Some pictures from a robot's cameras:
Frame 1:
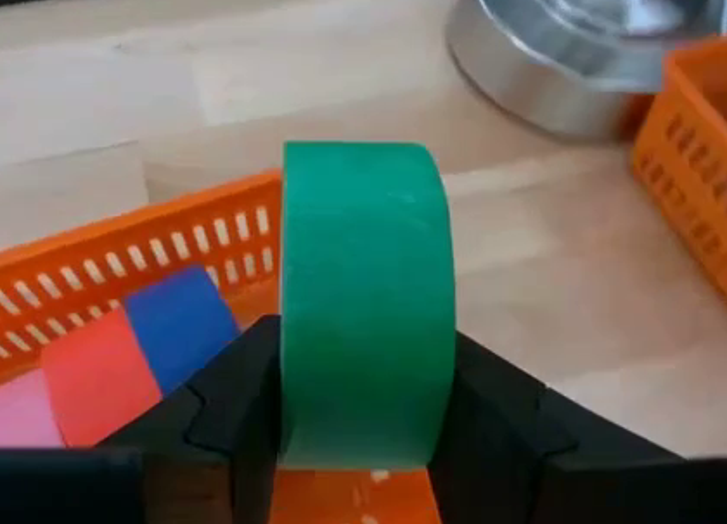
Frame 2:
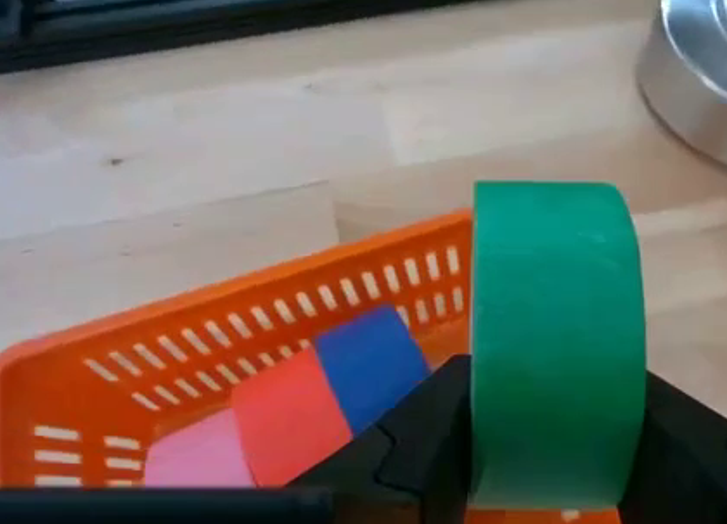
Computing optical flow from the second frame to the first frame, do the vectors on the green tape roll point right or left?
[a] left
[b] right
a
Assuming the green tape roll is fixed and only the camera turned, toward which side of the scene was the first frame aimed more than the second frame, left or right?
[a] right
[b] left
a
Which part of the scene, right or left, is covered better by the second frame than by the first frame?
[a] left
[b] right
a
